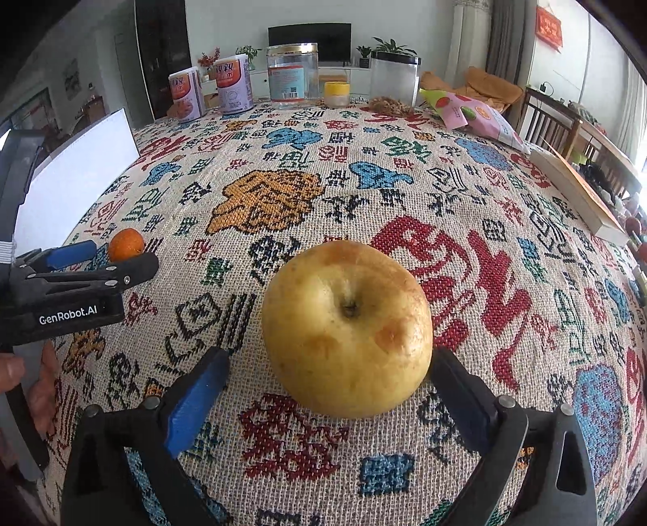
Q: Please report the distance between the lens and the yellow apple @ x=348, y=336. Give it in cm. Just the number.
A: 7.8
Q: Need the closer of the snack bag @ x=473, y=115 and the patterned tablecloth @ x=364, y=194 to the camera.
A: patterned tablecloth
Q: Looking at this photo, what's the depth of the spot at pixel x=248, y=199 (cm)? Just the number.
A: 18.9
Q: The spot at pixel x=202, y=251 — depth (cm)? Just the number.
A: 15.6
